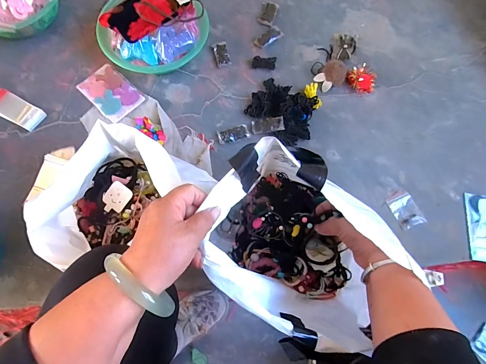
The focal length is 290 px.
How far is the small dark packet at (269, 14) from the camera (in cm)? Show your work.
Edge pixels: (272, 2), (264, 25)
Real size ≈ 6.1 cm
Size in pixels = √((272 − 264)² + (25 − 2)²) = 24 px
Depth = focal length × real size / size in pixels = 290 × 6.1 / 24 = 73.7 cm
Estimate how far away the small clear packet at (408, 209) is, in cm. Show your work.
Edge pixels: (392, 190), (415, 225)
Real size ≈ 8.5 cm
Size in pixels = √((415 − 392)² + (225 − 190)²) = 42 px
Depth = focal length × real size / size in pixels = 290 × 8.5 / 42 = 58.7 cm
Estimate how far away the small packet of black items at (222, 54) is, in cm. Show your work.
Edge pixels: (218, 42), (224, 66)
Real size ≈ 5.9 cm
Size in pixels = √((224 − 218)² + (66 − 42)²) = 25 px
Depth = focal length × real size / size in pixels = 290 × 5.9 / 25 = 68.4 cm
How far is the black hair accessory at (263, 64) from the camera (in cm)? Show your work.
Edge pixels: (251, 62), (275, 63)
Real size ≈ 5.8 cm
Size in pixels = √((275 − 251)² + (63 − 62)²) = 24 px
Depth = focal length × real size / size in pixels = 290 × 5.8 / 24 = 70.1 cm
